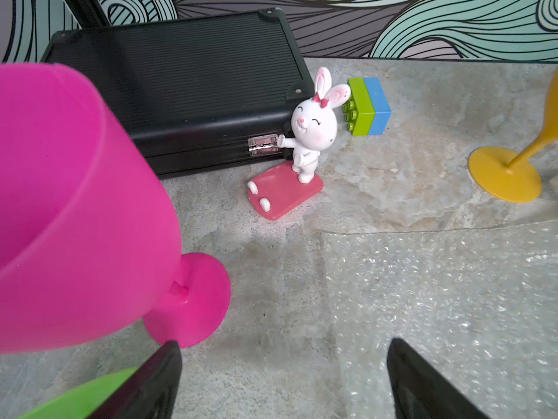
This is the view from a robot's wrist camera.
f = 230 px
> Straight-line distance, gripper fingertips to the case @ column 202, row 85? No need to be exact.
10 inches
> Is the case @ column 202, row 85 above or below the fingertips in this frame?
above
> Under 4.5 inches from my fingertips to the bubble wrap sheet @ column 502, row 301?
no
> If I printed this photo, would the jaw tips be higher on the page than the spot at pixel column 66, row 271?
no
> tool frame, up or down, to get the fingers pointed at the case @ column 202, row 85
up
